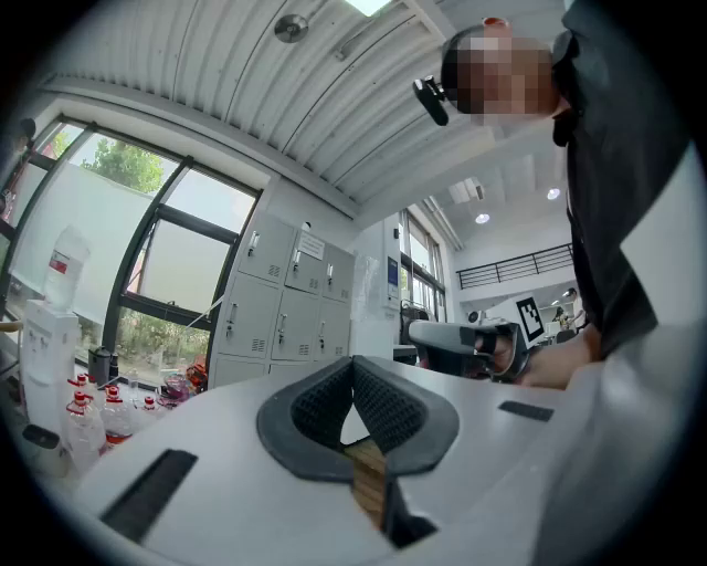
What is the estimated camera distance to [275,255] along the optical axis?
1.004m

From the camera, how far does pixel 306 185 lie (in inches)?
69.63

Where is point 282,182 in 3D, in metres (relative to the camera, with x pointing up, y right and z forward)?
(1.082, -0.793, 1.640)

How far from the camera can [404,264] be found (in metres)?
3.689

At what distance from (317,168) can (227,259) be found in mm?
1436

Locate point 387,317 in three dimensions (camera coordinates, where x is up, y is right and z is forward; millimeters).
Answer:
(-567, 502, 2369)

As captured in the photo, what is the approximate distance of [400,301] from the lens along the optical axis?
8.879 ft

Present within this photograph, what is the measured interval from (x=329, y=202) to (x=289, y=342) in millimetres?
1745

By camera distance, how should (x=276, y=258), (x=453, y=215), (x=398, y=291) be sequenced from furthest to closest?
(x=453, y=215), (x=398, y=291), (x=276, y=258)

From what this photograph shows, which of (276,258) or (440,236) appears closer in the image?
(276,258)

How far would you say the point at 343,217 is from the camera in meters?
2.201

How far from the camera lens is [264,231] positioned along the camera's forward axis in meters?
0.978

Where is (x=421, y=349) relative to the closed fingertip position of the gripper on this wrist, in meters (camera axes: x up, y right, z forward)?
(-0.034, 0.076, 0.077)

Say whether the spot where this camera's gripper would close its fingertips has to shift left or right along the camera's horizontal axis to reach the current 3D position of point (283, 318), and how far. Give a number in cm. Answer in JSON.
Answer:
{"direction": "left", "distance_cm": 43.2}

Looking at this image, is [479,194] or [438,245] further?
[438,245]

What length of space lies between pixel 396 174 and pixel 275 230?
61.52 inches

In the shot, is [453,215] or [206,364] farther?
[453,215]

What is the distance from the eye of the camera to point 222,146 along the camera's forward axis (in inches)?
45.74

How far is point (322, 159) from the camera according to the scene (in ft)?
5.412

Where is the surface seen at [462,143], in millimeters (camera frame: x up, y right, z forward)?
(1390, 1117, 1232)

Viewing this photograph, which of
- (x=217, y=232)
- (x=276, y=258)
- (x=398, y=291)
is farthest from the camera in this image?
(x=398, y=291)

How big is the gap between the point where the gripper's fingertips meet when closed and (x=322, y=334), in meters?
1.082

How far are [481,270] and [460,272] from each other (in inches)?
33.48

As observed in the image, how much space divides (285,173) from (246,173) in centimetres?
43.0

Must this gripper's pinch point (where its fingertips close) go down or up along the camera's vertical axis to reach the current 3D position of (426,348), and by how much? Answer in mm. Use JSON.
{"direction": "down", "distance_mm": 31}

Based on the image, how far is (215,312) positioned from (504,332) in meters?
1.752

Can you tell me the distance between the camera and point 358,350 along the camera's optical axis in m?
1.300
